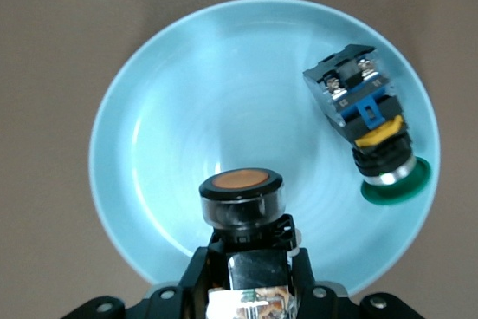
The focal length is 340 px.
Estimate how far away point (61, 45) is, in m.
0.167
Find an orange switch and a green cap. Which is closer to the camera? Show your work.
Orange switch: pixel (243, 218), depth ≈ 13.6 cm
Green cap: pixel (400, 188), depth ≈ 17.0 cm
Compare the depths: 13.6 < 17.0
Answer: orange switch
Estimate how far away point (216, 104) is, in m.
0.180
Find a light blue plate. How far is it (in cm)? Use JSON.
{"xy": [167, 135], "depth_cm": 18.3}
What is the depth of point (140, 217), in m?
0.196
